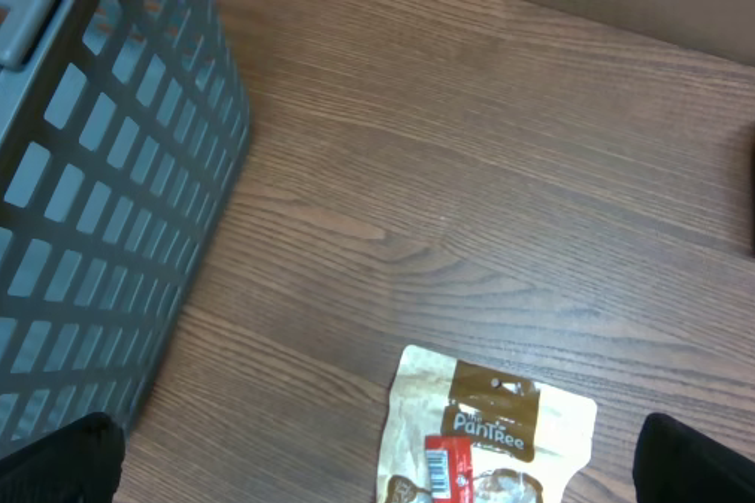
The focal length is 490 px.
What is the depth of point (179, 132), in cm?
29.8
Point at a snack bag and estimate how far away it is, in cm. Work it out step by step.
Position in the image: (485, 439)
Endpoints: (382, 440), (572, 475)
Span in pixels = sqrt((572 - 382)^2 + (475 - 440)^2) = 193 px
Physical span ≈ 14.5 cm
Distance = focal length * physical span / span in pixels = 490 * 14.5 / 193 = 36.8 cm
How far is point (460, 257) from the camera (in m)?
0.410
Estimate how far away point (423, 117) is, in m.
0.436
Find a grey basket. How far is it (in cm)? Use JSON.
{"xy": [48, 252], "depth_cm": 21.5}
